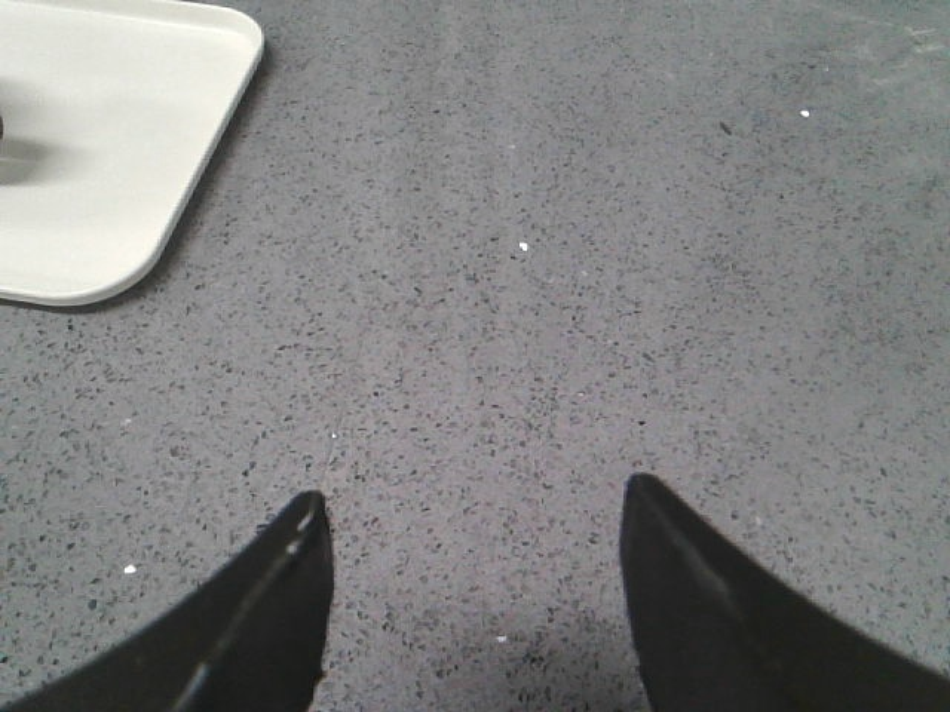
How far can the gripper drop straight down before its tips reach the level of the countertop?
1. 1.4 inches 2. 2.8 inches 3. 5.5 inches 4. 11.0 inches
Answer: 3. 5.5 inches
